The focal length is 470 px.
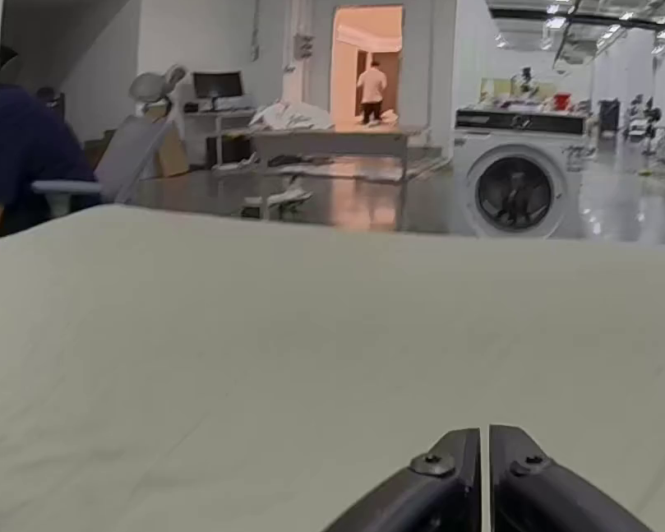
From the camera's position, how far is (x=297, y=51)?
22.295 ft

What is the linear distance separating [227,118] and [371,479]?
6697mm

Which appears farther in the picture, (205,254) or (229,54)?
(229,54)

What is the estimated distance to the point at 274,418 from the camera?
17.82 inches

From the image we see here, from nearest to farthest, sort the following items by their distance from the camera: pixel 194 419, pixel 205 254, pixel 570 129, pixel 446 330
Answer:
1. pixel 194 419
2. pixel 446 330
3. pixel 205 254
4. pixel 570 129

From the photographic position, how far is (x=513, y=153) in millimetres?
1866

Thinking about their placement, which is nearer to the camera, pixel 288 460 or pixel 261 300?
pixel 288 460

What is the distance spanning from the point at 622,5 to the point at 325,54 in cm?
521.5

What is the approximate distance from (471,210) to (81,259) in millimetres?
1619

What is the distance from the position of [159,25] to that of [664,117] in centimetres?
761.0

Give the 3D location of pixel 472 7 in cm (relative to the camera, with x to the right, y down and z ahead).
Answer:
(202.3, -418.8, 655.5)

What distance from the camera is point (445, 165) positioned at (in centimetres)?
606.9

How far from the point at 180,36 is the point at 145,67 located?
72.1 cm

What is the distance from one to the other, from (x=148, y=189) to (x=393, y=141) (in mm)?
4017

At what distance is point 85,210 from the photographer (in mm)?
1383

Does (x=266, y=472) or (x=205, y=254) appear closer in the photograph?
(x=266, y=472)

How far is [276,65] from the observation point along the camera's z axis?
6.611 metres

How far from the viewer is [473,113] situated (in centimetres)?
190.0

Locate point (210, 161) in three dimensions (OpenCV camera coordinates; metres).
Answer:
(-1.745, -1.385, 6.410)

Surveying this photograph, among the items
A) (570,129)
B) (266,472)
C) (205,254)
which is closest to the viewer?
(266,472)

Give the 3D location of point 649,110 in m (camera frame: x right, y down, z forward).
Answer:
(4.828, -2.466, 5.801)

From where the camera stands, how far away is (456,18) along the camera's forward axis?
6053mm

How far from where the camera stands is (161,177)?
5.868 meters
